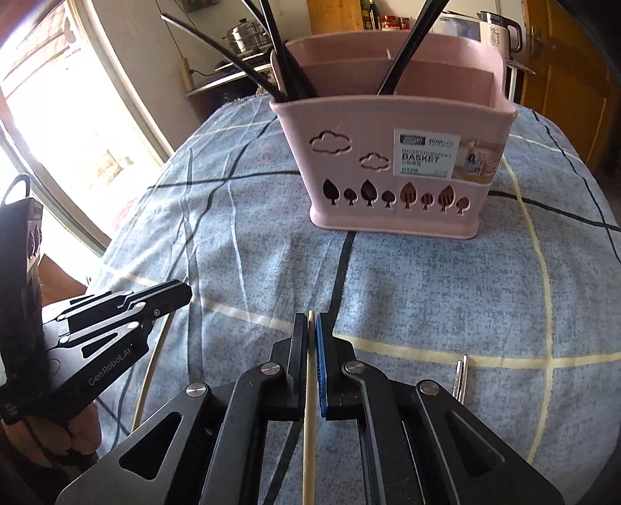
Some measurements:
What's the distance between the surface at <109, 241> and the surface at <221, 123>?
Just about 101.6 centimeters.
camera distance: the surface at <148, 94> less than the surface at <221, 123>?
No
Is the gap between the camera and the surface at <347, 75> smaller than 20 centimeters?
Yes
